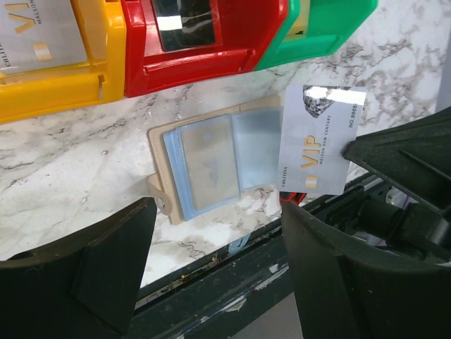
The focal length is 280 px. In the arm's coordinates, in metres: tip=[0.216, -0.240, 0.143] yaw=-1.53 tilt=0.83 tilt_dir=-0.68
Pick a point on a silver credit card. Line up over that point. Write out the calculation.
Silver credit card: pixel (39, 33)
Spot straight below the gripper: (137, 160)
Gap right in the picture ~ -0.060 m
Gap up in the picture ~ 0.098 m
Picture right, in the arm's axes = (cos(yaw), sin(yaw)) = (cos(-1.53), sin(-1.53)) = (0.041, -0.999)
Picture up, in the arm's axes = (-sin(yaw), cos(yaw)) = (0.999, 0.041)
Move = gap right * picture right + gap up * picture up = -0.060 * (0.041, -0.999) + 0.098 * (0.999, 0.041) = (0.095, 0.064) m
Target = tip + move = (0.216, -0.240) + (0.095, 0.064) = (0.311, -0.176) m
Length of the move = sqrt(0.095**2 + 0.064**2) = 0.115 m
Lined up before the move (within 0.02 m)? 0.115 >= 0.02, so no
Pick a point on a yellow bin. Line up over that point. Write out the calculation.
Yellow bin: pixel (33, 93)
Spot straight below the gripper: (137, 160)
Gap right in the picture ~ -0.071 m
Gap up in the picture ~ 0.060 m
Picture right, in the arm's axes = (cos(yaw), sin(yaw)) = (cos(-1.53), sin(-1.53)) = (0.041, -0.999)
Picture up, in the arm's axes = (-sin(yaw), cos(yaw)) = (0.999, 0.041)
Move = gap right * picture right + gap up * picture up = -0.071 * (0.041, -0.999) + 0.060 * (0.999, 0.041) = (0.057, 0.073) m
Target = tip + move = (0.216, -0.240) + (0.057, 0.073) = (0.273, -0.167) m
Length of the move = sqrt(0.057**2 + 0.073**2) = 0.093 m
Lined up before the move (within 0.02 m)? 0.093 >= 0.02, so no
